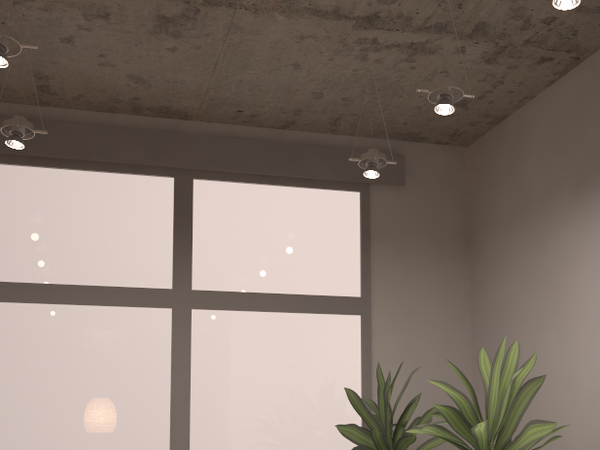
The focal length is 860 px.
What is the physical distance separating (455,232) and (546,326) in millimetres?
1030

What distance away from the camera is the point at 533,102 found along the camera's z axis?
170 inches

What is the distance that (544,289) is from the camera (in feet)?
13.3

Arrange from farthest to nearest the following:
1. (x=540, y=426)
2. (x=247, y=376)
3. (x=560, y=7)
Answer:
(x=247, y=376) → (x=540, y=426) → (x=560, y=7)

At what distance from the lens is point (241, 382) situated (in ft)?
14.4

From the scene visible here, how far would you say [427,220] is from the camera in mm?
4877

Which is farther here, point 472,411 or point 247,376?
point 247,376

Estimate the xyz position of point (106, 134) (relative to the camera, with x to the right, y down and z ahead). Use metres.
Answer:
(-0.98, -0.45, 4.49)

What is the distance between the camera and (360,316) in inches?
183

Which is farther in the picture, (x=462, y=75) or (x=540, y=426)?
(x=462, y=75)

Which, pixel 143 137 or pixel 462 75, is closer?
pixel 462 75

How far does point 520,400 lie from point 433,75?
170 cm

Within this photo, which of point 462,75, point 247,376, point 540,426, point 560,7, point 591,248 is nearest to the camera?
point 560,7

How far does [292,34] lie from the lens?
369 centimetres

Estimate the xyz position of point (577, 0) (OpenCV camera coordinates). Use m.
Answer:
(0.76, -0.61, 2.42)

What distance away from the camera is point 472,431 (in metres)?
2.87

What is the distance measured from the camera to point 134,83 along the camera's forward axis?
419 centimetres

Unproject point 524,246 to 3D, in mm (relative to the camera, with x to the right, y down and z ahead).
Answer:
(1122, 107, 4280)

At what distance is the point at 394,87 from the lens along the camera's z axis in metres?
4.22

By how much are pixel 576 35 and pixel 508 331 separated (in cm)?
150

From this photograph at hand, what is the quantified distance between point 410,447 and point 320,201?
1.43 m

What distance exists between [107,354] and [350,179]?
1604 millimetres

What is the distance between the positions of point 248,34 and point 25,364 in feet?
6.23
